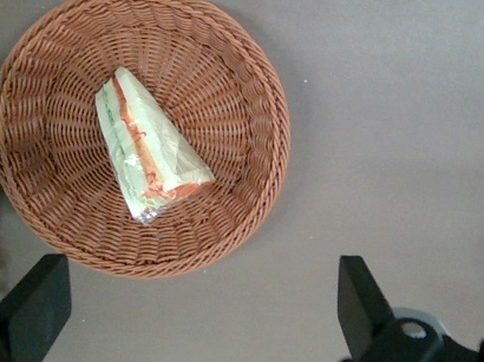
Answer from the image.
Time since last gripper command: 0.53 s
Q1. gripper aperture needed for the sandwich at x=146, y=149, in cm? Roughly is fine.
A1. roughly 7 centimeters

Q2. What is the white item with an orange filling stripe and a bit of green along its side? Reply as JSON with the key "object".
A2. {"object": "sandwich"}

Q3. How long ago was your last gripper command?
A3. 0.53 s ago

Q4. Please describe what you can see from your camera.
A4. I see a wrapped sandwich lying in a round, reddish-brown woven basket on a plain grey surface. The basket is in the upper left, and the right side of the surface is mostly empty. Dark gripper fingers show at the bottom left and bottom right.

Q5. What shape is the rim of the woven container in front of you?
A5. The rim of the woven container is round.

